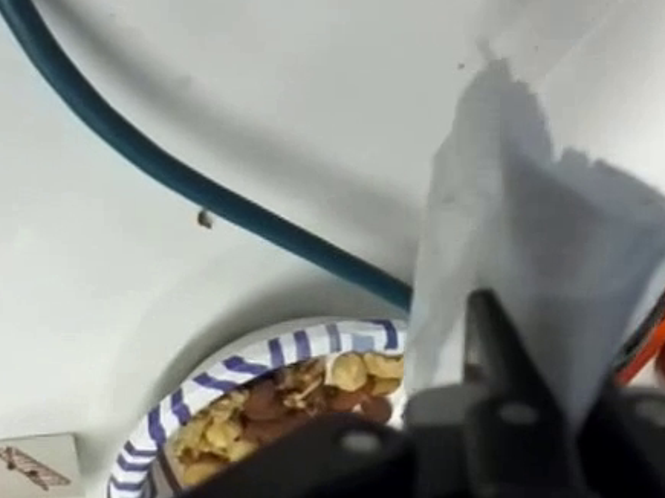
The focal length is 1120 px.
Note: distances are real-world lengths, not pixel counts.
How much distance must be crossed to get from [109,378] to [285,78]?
13.4cm

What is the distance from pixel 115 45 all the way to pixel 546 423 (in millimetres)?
208

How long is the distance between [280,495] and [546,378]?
4.7 cm

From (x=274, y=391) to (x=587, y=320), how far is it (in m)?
0.261

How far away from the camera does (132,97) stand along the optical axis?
317 mm

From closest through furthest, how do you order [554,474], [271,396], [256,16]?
[554,474] → [256,16] → [271,396]

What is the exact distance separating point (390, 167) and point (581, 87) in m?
0.069

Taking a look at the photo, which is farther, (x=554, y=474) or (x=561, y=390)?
(x=561, y=390)

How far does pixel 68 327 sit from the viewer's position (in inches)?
14.71

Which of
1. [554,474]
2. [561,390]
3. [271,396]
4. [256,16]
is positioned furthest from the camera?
[271,396]

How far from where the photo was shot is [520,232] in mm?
152

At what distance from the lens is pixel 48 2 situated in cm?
28.8

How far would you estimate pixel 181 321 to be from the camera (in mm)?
389

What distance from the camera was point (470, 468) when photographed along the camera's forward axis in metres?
0.118

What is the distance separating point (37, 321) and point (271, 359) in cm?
7.8

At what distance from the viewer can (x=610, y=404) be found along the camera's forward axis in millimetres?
136

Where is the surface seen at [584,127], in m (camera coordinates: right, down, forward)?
(0.087, -0.042, 0.387)

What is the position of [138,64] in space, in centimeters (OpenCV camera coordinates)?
(-5.4, -5.1, 31.1)

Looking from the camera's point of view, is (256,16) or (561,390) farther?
(256,16)

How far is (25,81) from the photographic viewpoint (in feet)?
0.992

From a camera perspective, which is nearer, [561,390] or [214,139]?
[561,390]

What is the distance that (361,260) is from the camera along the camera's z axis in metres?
0.397

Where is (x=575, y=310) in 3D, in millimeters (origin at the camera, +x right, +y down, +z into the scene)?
(32, 8, 149)
